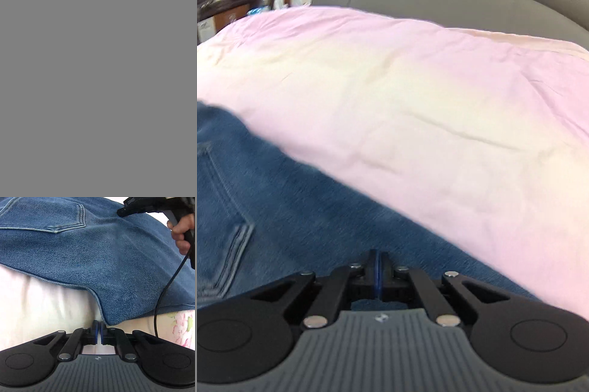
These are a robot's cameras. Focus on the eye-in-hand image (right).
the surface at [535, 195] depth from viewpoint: 19cm
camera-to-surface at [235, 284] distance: 13cm
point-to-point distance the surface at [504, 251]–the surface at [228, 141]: 28cm
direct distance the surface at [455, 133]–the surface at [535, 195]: 10cm
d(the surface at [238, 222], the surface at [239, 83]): 26cm
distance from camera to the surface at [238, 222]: 15cm
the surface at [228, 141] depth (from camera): 19cm
